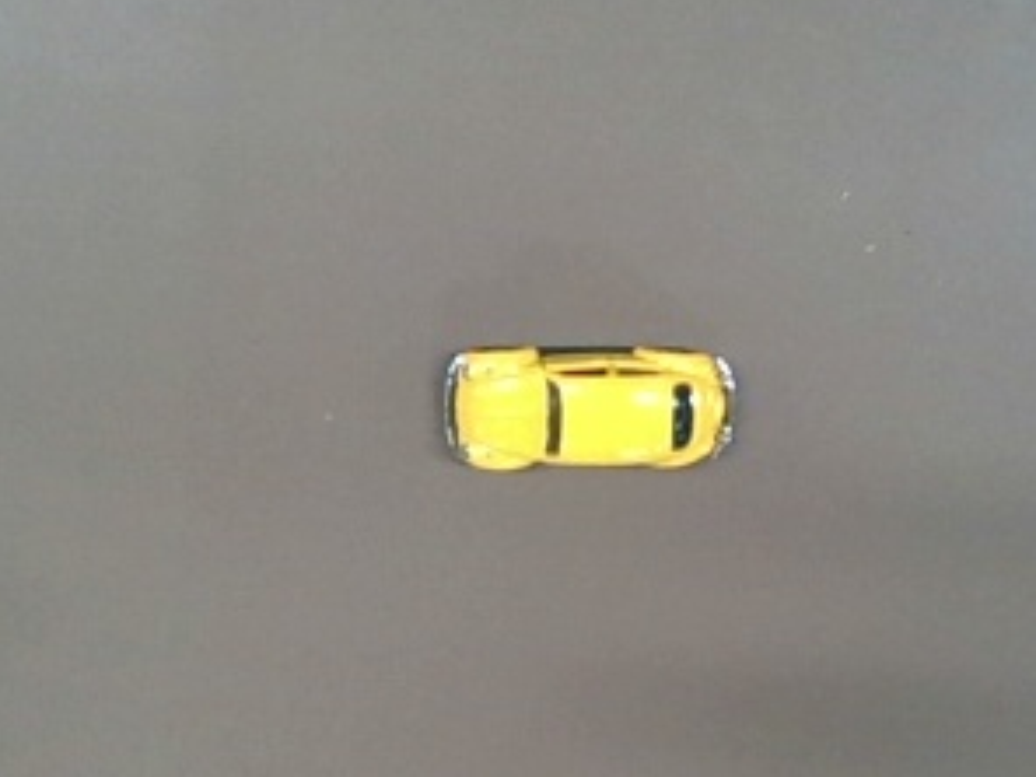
To grasp the yellow beetle car, the gripper must open about 46 millimeters.
The maximum extent of the yellow beetle car is roughly 112 millimeters.
In this image, the depth of the yellow beetle car is roughly 511 millimeters.
